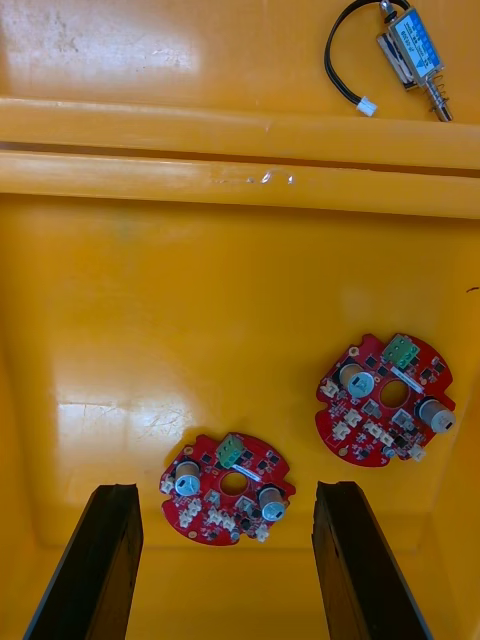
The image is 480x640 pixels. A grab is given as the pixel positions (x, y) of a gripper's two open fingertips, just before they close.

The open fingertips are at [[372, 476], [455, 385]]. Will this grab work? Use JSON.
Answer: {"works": true}

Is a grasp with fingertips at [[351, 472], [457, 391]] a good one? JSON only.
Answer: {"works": true}

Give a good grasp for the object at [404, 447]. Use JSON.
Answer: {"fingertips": [[305, 439], [435, 438]]}

